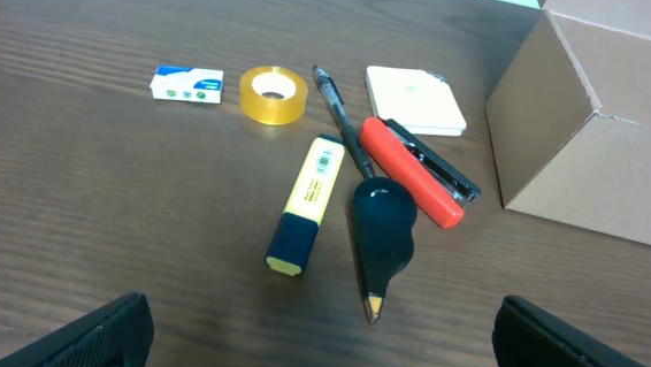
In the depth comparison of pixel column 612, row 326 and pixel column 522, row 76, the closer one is pixel column 612, row 326.
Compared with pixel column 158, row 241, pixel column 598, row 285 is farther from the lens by 4.2 cm.
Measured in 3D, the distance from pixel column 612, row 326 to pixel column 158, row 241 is 29.6 cm.
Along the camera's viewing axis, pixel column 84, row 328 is 7.3 cm out.
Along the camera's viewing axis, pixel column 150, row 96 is 29.6 cm out.
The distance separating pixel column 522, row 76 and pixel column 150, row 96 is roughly 30.2 cm.
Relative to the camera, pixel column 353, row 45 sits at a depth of 40.1 cm.
